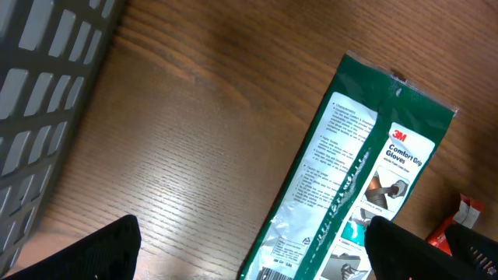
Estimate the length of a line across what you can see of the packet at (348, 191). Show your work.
Actual span ≈ 12.7 cm
Opposite edges: (292, 163), (395, 215)
Span in pixels = √((395 − 292)² + (215 − 163)²) = 115 px
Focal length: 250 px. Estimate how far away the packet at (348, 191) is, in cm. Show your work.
Distance = focal length × actual span / span in pixels = 250 × 12.7 / 115 = 27.6 cm
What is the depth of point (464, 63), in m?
0.271
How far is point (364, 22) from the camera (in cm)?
25.3
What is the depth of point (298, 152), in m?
0.262
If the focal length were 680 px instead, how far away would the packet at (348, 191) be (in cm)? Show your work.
Distance = focal length × actual span / span in pixels = 680 × 12.7 / 115 = 75.1 cm
